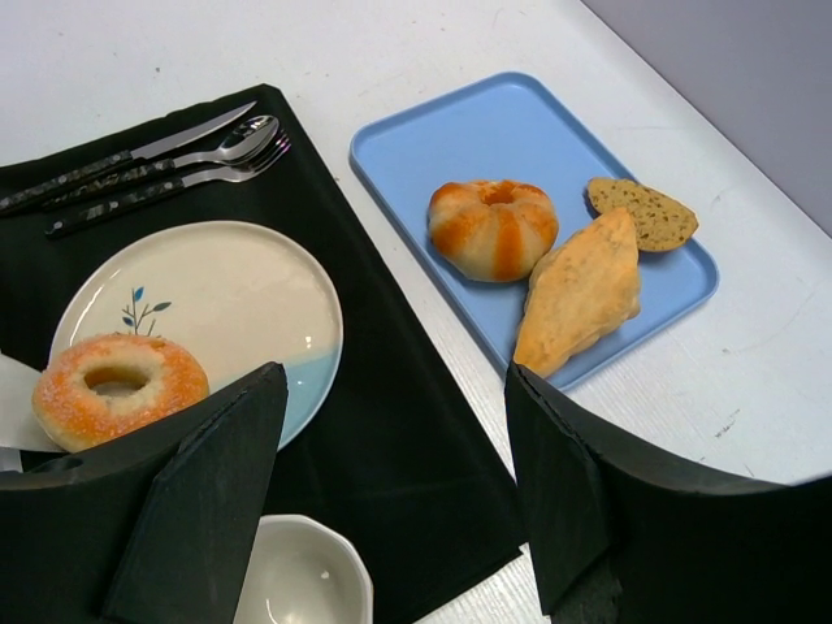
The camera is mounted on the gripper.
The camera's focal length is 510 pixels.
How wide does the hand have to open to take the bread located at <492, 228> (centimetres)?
Approximately 10 cm.

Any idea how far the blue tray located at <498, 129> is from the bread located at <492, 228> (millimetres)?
Looks like 166 mm.

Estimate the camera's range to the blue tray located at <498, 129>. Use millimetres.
505 mm from the camera.

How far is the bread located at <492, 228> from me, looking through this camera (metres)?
I'd say 0.39 m.

